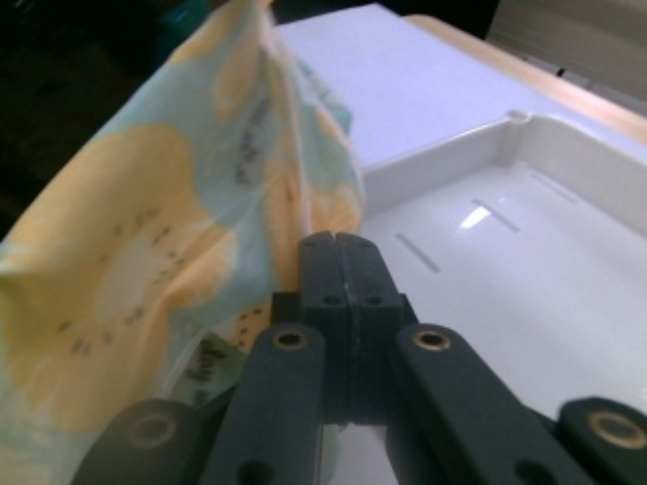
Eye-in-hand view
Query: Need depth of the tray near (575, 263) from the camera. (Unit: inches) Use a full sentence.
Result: In camera coordinates, the tray near (575, 263) has a depth of 9.9 in.
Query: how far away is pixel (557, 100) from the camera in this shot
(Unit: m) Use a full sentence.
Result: Seen from the camera, pixel (557, 100) lies at a depth of 0.421 m.
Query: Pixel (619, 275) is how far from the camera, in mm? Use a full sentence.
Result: The distance from the camera to pixel (619, 275) is 246 mm.
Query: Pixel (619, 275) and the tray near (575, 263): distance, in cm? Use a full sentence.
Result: The estimated distance from the tray near (575, 263) to pixel (619, 275) is 2.2 cm.
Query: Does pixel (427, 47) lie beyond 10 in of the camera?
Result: yes
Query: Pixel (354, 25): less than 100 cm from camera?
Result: yes
